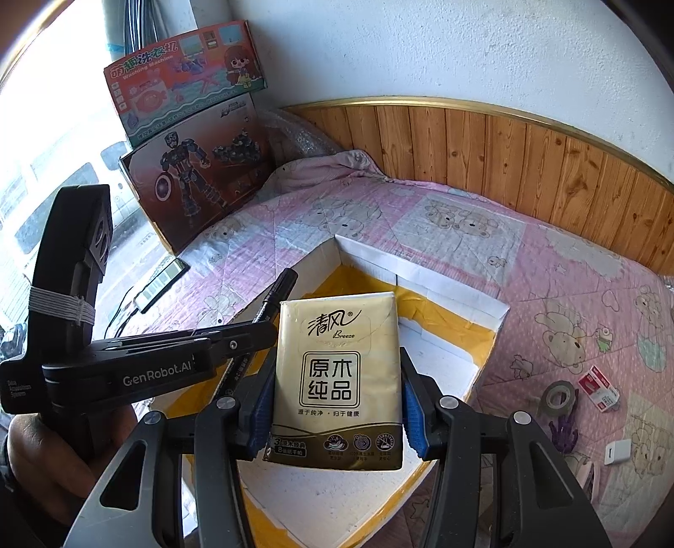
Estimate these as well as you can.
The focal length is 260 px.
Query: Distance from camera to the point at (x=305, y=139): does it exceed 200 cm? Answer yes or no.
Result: No
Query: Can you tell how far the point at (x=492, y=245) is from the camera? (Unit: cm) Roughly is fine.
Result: 42
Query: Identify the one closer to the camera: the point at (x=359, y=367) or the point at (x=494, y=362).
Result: point at (x=359, y=367)
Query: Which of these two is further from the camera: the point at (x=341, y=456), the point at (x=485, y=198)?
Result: point at (x=485, y=198)
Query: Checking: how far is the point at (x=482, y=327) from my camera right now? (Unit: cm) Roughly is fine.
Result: 24
